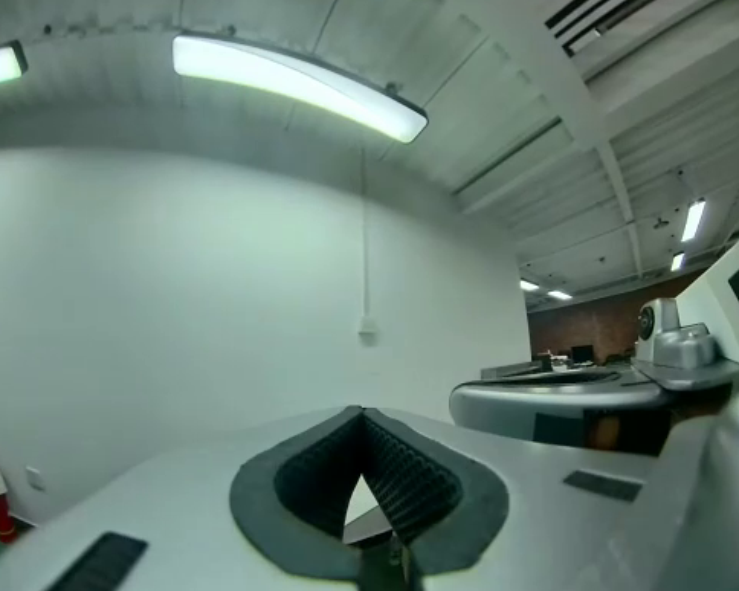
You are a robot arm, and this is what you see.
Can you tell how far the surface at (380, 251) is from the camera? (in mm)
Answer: 1393
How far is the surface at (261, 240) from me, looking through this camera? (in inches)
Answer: 41
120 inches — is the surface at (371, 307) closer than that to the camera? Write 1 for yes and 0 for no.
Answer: 1
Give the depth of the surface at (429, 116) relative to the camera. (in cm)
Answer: 121
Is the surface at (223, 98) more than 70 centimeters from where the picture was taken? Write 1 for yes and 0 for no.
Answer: 1
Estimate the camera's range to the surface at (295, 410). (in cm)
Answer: 95
